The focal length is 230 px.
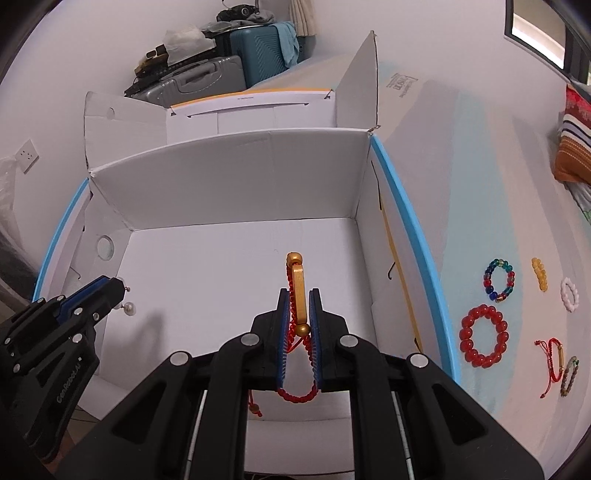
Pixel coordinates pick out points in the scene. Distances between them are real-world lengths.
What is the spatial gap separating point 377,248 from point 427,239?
11.1cm

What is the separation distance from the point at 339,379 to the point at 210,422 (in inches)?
1.63

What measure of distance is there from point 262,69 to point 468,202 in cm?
92.0

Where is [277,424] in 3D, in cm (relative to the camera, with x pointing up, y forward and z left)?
(-15.9, 15.0, 2.1)

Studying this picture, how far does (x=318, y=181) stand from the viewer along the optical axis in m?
0.227

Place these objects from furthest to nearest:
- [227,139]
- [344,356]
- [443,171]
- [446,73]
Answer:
[446,73] > [443,171] > [227,139] > [344,356]

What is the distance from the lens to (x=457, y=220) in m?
0.273

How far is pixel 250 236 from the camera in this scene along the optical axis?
0.262 m

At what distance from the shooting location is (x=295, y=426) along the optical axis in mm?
149

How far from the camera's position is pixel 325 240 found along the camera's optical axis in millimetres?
255

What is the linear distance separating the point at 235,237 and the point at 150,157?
0.136 m

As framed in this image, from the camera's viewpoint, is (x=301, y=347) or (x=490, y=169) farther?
(x=490, y=169)

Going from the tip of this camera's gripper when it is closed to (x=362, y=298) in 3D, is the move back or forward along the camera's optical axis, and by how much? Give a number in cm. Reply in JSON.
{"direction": "forward", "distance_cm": 8.5}

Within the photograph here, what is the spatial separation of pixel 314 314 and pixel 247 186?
16.9 cm

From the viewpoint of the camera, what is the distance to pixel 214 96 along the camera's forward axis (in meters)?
0.351

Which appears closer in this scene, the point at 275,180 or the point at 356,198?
the point at 275,180

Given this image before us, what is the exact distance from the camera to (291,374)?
17.5 cm

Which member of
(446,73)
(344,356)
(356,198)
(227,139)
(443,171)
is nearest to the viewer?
(344,356)

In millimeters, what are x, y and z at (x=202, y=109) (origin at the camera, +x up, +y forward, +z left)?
(254, 354, 189)

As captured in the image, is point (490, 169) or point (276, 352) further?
point (490, 169)

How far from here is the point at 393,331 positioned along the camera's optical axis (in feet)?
0.496

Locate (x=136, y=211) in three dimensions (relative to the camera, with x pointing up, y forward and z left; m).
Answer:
(0.039, 0.244, 0.219)

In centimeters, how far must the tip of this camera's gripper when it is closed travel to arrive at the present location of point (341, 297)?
9.7

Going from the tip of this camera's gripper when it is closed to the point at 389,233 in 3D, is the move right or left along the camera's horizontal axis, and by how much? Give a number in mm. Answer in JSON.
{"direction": "right", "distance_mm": 63}

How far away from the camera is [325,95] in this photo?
1.171ft

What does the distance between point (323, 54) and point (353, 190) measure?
113.0 cm

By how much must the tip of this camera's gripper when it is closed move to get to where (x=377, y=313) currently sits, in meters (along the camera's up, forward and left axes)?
(-0.029, 0.062, -0.068)
